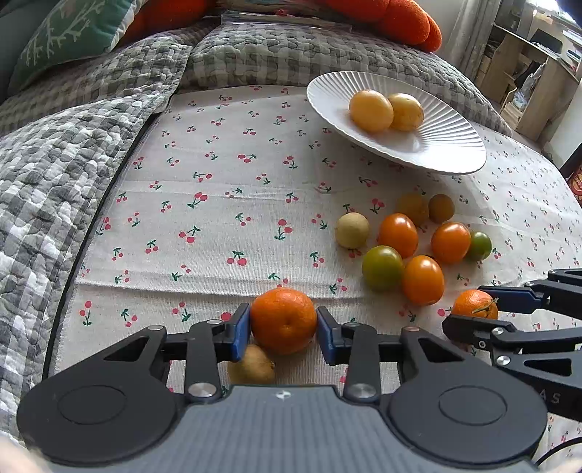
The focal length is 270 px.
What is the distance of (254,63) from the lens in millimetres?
310

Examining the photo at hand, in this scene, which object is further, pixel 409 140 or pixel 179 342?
pixel 409 140

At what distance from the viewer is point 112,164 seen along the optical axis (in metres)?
0.201

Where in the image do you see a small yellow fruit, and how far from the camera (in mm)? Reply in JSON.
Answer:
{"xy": [252, 366], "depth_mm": 131}

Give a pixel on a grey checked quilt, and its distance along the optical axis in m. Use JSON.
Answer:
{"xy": [72, 146], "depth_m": 0.184}

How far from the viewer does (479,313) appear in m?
0.138

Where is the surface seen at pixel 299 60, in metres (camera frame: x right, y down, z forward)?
(0.026, -0.263, 0.313)

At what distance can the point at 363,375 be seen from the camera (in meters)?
0.067

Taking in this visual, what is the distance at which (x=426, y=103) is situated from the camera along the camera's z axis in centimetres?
29.0

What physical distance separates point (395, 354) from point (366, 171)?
0.648 ft

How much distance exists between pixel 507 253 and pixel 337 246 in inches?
7.41

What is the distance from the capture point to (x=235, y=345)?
0.104 m

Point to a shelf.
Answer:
(528, 72)

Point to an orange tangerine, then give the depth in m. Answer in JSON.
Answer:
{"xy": [283, 320], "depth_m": 0.131}

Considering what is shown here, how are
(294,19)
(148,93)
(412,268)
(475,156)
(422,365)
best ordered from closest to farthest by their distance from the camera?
1. (422,365)
2. (412,268)
3. (475,156)
4. (148,93)
5. (294,19)

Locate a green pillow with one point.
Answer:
(62, 33)

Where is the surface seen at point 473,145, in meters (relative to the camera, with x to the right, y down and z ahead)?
(0.220, -0.119, 0.237)

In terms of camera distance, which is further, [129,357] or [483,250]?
[483,250]

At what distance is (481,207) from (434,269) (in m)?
0.147

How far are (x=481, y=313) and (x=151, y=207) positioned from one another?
0.262m

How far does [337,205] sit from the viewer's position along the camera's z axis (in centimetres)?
22.1

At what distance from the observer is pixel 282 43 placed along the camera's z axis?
30.5 cm
